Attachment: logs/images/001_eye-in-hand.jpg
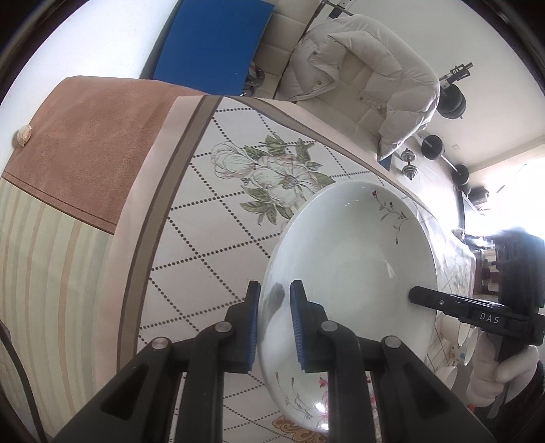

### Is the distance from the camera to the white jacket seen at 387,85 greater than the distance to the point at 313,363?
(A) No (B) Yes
B

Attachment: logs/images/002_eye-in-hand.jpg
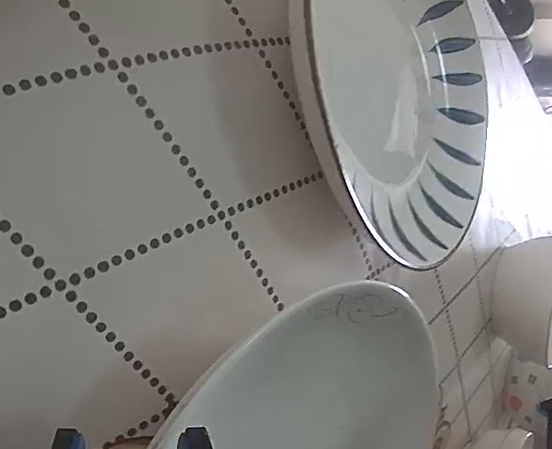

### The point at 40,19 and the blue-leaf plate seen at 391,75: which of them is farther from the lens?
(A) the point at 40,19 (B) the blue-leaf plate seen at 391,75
B

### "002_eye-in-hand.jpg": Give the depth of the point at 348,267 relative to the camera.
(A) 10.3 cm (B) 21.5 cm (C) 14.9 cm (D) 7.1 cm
B

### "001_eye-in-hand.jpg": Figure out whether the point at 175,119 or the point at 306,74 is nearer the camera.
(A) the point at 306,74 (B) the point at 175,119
B

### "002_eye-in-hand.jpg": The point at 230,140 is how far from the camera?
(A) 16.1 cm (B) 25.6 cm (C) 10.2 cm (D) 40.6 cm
A

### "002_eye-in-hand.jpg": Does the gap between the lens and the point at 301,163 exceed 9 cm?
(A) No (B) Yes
B

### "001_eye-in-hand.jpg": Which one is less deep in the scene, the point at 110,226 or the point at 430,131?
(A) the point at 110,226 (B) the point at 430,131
A

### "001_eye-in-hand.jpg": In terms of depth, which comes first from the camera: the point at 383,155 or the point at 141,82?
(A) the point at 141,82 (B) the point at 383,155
A

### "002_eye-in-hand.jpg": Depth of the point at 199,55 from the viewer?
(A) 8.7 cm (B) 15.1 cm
B

